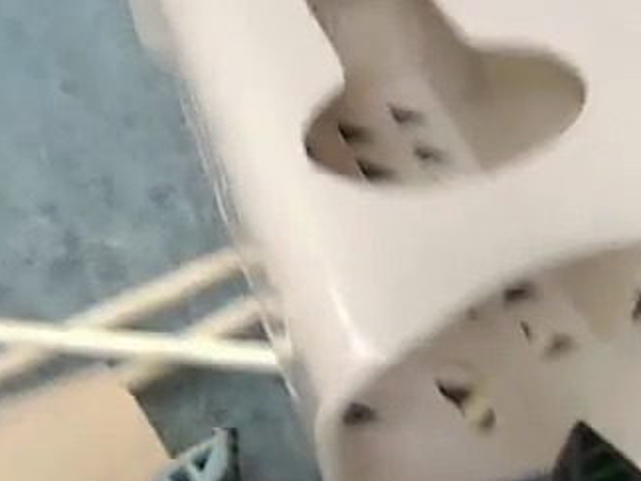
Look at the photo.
1. Say which is more distant from the camera: the spot at [72, 422] or the spot at [141, 105].
A. the spot at [141, 105]
B. the spot at [72, 422]
A. the spot at [141, 105]
2. Say which is more distant from the camera: the spot at [38, 101] or the spot at [159, 418].
A. the spot at [38, 101]
B. the spot at [159, 418]
A. the spot at [38, 101]
3. Along the viewing direction, how far away is the spot at [72, 280]?
A. 16 in
B. 9 in
B. 9 in
4. What is the depth value of the spot at [159, 379]?
A. 5 in
B. 9 in
B. 9 in
5. How far is the spot at [141, 105] from the spot at [159, 418]?
A. 6 in
B. 4 in
B. 4 in
6. Camera-to-spot at [184, 321] range?
A. 17 in
B. 9 in
B. 9 in
7. How far apart, point to point, are the spot at [72, 422] and the spot at [72, 280]?
A. 2 in
B. 3 in
B. 3 in
